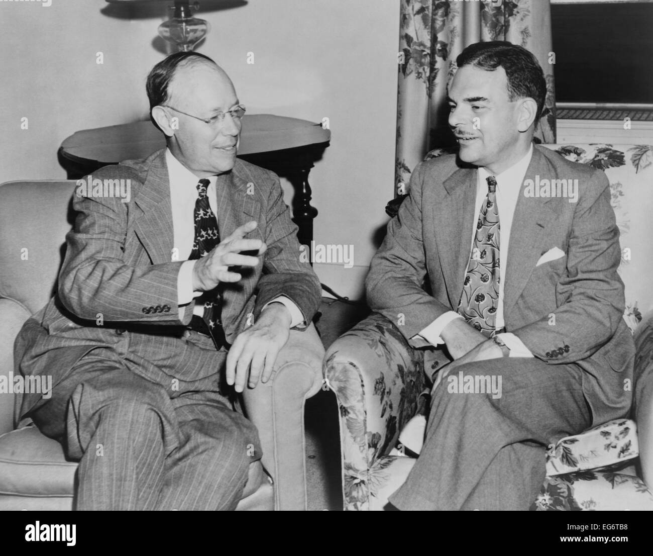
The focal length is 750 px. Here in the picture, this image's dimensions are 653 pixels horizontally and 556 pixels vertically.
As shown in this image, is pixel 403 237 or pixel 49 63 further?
pixel 49 63

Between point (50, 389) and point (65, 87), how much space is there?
148cm

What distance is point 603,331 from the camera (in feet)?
5.52

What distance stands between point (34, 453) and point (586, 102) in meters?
2.41

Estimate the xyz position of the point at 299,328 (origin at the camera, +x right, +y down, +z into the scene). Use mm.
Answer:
(-63, 116, 1730)

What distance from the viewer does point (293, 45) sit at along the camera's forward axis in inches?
130

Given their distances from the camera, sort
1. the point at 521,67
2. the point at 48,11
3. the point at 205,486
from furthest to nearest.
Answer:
the point at 48,11 → the point at 521,67 → the point at 205,486

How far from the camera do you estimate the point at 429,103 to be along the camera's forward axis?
2.90m

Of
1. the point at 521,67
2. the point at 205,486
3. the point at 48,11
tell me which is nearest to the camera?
the point at 205,486

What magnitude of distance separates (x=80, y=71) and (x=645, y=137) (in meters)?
2.16

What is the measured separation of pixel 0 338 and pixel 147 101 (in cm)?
175

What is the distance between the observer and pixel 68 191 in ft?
6.37

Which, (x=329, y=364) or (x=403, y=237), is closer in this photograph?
(x=329, y=364)

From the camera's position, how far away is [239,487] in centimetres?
150

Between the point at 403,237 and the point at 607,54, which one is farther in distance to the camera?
the point at 607,54

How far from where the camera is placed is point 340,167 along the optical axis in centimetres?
341

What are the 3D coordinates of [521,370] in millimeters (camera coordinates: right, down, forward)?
(415, 196, 1607)

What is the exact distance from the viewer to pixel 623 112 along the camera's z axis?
9.61 feet

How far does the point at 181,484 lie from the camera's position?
1.46 meters

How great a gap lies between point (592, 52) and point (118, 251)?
217 cm

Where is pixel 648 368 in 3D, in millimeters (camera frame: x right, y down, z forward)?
(695, 195, 1628)

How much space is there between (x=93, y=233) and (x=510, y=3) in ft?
5.84

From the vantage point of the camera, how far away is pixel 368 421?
5.13 ft
